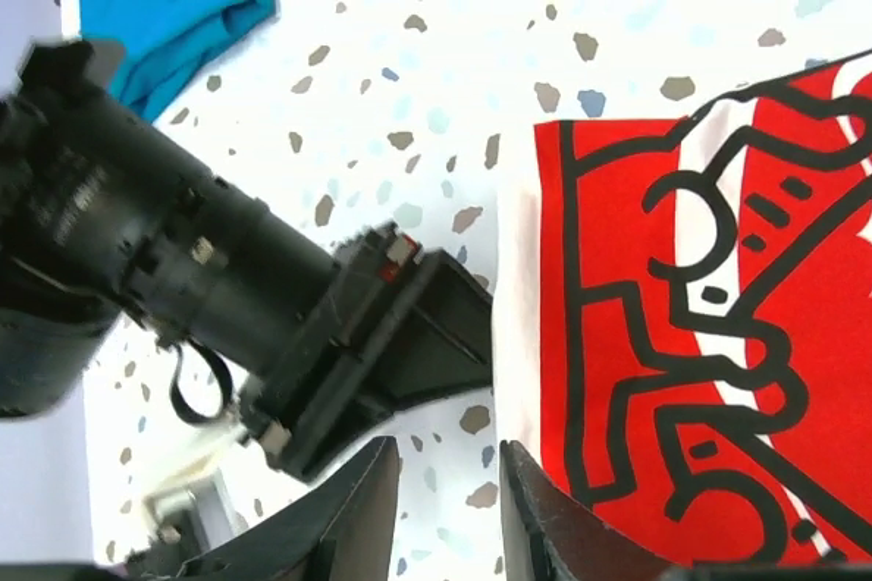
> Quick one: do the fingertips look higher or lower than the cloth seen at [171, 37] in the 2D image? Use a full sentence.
The fingertips are lower in the 2D image.
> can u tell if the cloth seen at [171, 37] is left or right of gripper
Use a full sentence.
The cloth seen at [171, 37] is positioned to the gripper's left.
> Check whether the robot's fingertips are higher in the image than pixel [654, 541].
Yes.
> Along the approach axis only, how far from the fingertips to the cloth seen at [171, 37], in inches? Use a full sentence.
Measured along the approach axis, the fingertips are short of the cloth seen at [171, 37] by 14.7 inches.
